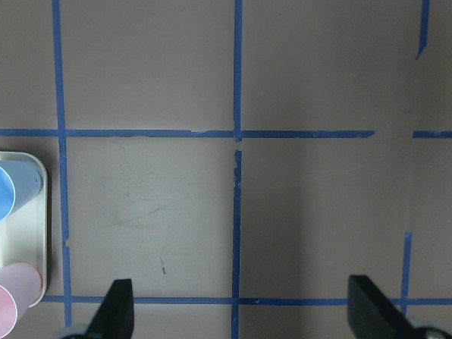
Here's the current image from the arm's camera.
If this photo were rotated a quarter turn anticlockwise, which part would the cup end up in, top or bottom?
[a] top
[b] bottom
b

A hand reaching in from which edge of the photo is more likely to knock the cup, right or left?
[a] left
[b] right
a

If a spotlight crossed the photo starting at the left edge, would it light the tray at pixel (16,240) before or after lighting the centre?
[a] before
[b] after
a

